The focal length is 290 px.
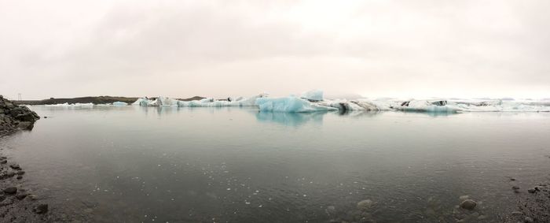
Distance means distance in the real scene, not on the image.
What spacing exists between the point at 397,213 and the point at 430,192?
1.61 metres

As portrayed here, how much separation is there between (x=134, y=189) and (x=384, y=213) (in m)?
5.70

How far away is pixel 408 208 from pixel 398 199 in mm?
433

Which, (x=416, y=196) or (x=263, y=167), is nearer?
(x=416, y=196)

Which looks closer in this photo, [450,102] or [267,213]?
[267,213]

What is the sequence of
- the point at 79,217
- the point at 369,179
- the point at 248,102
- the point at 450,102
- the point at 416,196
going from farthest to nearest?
the point at 248,102
the point at 450,102
the point at 369,179
the point at 416,196
the point at 79,217

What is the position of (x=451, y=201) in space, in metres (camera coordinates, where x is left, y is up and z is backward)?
(-3.84, -1.95, -6.37)

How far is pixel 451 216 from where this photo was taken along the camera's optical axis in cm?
567

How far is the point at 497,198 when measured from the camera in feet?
21.3

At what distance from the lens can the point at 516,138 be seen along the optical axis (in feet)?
52.9

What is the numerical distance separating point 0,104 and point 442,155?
94.2ft

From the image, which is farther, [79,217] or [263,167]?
[263,167]

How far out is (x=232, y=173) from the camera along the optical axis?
331 inches

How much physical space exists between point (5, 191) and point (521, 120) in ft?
130

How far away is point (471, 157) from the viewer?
10.8 meters

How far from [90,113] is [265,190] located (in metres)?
46.1

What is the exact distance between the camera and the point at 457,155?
1113cm

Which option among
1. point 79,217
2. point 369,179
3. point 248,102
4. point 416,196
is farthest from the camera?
point 248,102

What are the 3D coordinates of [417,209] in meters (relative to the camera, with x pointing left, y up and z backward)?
(-2.89, -1.99, -5.94)

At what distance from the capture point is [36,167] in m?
9.14

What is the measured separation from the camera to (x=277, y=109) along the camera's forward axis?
4138 centimetres

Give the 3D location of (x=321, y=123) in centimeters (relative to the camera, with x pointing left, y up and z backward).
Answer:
(-395, -100, -2477)

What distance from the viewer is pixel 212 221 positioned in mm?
5395
